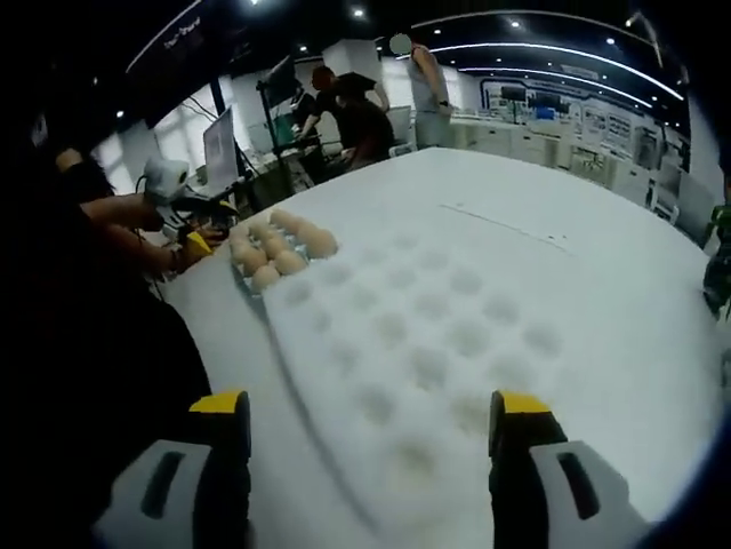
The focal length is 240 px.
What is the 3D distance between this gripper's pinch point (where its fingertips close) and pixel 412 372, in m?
0.06

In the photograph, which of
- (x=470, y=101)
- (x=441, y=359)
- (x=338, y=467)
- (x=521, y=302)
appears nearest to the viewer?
(x=338, y=467)

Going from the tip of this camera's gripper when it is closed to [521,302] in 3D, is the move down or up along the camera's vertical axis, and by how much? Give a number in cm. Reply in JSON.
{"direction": "up", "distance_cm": 3.5}

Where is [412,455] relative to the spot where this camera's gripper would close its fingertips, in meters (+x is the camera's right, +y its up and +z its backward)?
(0.018, -0.061, -0.002)

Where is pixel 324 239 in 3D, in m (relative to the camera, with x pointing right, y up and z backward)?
(-0.063, 0.060, -0.330)

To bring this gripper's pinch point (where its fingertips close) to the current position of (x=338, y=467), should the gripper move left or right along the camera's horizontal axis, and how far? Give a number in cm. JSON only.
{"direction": "left", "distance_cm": 3.4}

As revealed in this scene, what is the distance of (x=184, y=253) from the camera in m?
0.47

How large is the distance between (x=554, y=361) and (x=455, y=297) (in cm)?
12.1

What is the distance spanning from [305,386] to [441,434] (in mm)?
116

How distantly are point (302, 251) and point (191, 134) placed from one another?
167.90 inches

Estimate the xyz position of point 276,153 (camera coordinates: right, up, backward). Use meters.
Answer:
(-0.741, 1.025, -1.616)

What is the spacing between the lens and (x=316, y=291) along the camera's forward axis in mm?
276

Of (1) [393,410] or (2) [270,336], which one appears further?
(2) [270,336]

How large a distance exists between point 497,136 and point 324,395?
112.47 inches

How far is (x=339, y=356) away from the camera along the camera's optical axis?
0.20 metres

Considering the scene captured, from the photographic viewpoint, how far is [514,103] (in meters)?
3.50

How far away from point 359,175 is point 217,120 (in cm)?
55.9

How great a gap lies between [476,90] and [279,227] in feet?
21.05

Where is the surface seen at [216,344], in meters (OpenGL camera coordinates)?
(-0.209, -0.085, -0.272)

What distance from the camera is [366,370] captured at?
0.621ft

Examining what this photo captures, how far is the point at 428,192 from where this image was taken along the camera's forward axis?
54.0 centimetres

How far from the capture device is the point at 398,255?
1.003 feet

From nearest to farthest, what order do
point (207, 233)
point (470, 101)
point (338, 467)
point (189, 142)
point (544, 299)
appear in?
point (338, 467)
point (544, 299)
point (207, 233)
point (189, 142)
point (470, 101)

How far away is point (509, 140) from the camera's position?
190.3 centimetres

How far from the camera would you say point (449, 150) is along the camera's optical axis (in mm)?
943

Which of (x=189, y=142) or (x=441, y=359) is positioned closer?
(x=441, y=359)

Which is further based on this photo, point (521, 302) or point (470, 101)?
point (470, 101)
